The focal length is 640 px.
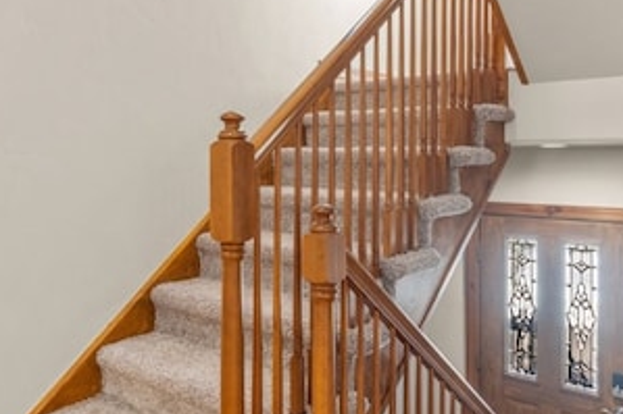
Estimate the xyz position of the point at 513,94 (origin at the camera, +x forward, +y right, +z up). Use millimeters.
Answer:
(3161, 968, 549)

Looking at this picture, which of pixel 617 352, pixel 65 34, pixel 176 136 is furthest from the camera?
pixel 617 352

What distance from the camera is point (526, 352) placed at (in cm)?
427

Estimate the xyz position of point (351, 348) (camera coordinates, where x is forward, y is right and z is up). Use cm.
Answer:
(206, 12, -44)

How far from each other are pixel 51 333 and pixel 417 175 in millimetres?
1481

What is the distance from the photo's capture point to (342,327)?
172 cm

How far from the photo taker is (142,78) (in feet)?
8.30

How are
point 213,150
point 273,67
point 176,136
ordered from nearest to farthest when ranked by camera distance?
point 213,150 < point 176,136 < point 273,67

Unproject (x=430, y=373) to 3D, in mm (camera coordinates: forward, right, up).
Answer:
(2161, 382, -541)

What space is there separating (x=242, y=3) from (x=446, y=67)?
1036 mm

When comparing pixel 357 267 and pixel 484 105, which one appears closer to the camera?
pixel 357 267

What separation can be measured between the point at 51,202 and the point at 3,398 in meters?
0.67

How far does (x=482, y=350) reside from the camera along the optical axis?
14.5 feet

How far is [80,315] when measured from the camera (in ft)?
7.67

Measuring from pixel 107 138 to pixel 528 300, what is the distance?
2960 millimetres

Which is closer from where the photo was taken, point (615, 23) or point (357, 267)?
point (357, 267)

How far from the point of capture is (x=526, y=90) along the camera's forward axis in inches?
123

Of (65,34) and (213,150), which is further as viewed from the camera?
(65,34)

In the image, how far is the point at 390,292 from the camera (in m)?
2.37

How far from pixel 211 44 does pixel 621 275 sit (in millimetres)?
2713

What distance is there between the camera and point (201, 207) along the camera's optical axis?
111 inches

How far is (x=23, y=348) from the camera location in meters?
2.17

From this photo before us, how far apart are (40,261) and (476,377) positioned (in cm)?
317
